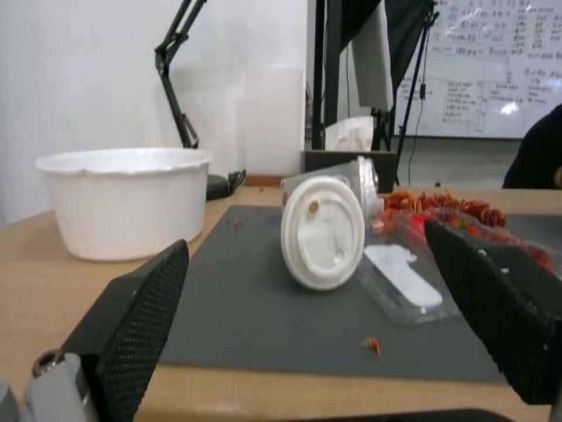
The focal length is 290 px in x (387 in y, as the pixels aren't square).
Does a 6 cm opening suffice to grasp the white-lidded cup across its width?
no
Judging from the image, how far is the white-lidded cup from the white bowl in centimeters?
23.1
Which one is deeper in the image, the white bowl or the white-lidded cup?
white bowl
